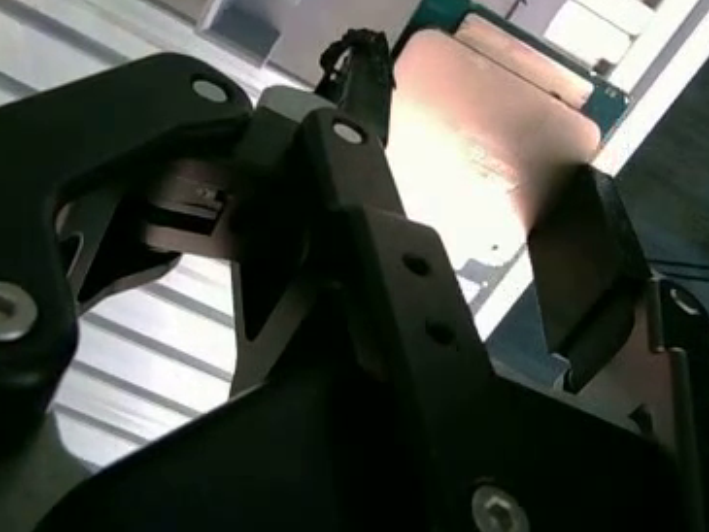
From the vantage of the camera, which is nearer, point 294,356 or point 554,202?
point 294,356

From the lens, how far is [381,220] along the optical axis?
9.3cm

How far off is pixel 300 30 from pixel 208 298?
172 millimetres

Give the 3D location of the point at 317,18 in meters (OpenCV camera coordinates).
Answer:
(-0.017, -0.116, 0.355)

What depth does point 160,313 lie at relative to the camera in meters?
0.466

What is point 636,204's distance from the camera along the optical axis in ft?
4.261

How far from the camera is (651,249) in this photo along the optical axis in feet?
4.432

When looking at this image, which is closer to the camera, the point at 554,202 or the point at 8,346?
the point at 8,346

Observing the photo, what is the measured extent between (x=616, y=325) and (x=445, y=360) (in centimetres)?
5.7

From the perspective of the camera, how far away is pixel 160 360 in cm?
48.6

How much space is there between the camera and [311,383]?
0.261 feet

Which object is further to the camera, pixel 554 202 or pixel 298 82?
pixel 298 82

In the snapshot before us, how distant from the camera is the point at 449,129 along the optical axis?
149 mm

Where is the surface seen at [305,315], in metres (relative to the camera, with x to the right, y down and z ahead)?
(-0.006, 0.006, 0.097)

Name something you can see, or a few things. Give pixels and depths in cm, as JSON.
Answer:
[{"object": "cpu", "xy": [490, 140], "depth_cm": 15.0}]

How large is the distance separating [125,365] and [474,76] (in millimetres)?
396

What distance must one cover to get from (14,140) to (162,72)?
0.089ft

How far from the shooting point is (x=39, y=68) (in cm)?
38.8
